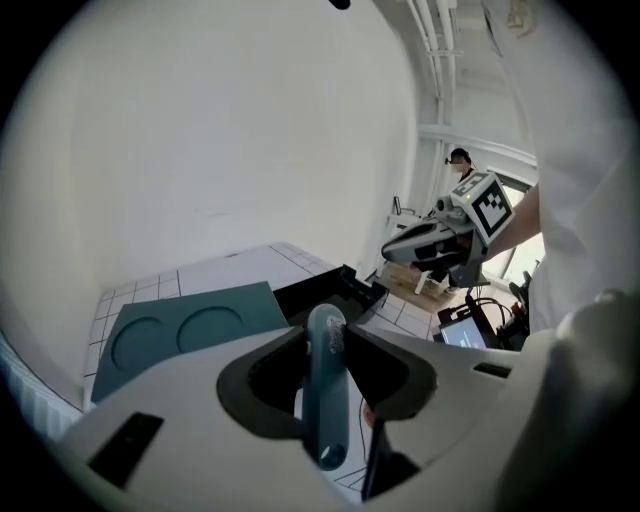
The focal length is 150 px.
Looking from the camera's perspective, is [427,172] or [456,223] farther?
[427,172]

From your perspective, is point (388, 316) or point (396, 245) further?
point (388, 316)

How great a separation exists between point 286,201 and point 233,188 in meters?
0.193

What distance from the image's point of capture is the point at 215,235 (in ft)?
1.223

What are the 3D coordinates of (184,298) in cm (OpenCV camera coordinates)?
(-19.2, 6.1, 16.3)

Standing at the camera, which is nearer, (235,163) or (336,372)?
(336,372)

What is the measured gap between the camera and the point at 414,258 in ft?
0.638

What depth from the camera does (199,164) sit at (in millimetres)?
277

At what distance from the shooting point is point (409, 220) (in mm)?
1364

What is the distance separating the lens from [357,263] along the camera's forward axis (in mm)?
1223

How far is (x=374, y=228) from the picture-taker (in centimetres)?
126.7

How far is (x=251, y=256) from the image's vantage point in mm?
435

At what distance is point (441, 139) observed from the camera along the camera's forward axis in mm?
1554

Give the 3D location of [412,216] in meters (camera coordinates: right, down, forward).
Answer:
(1.085, -0.460, 1.626)

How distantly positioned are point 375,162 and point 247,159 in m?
0.888

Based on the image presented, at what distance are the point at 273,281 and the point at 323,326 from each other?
0.896 ft

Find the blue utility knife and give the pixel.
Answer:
(327,400)
